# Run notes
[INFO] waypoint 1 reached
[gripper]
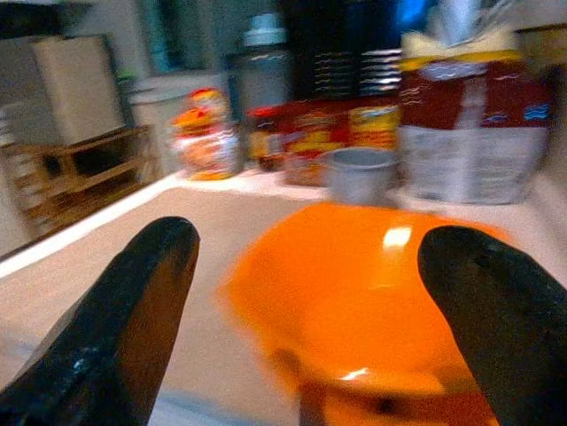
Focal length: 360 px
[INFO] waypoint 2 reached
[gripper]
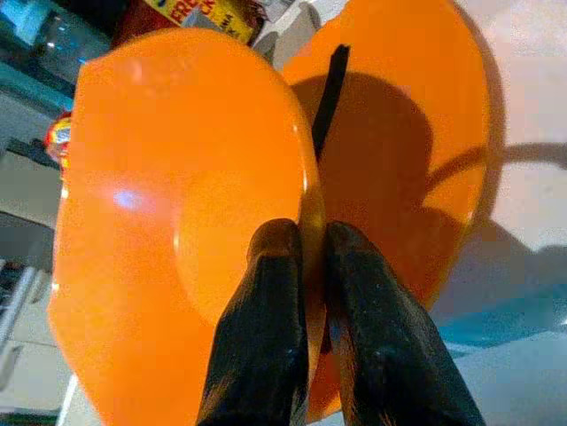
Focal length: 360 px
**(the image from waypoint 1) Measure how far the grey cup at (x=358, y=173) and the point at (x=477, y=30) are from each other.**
39.8 centimetres

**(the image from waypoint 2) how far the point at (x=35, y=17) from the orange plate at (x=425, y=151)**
55.1 centimetres

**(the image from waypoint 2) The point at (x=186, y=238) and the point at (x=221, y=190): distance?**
4.4 centimetres

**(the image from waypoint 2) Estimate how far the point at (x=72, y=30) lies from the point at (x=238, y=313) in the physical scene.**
57.4 centimetres

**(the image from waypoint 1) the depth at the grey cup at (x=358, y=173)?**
37.5 centimetres

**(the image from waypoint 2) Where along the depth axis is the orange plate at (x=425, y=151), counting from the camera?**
14.0 centimetres

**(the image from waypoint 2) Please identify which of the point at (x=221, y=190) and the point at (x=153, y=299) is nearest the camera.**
the point at (x=221, y=190)

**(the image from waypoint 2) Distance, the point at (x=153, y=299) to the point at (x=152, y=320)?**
1.2 centimetres

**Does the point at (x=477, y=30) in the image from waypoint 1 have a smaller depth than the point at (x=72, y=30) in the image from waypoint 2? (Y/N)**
N

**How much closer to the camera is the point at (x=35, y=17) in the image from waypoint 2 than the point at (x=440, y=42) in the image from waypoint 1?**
11.1 centimetres

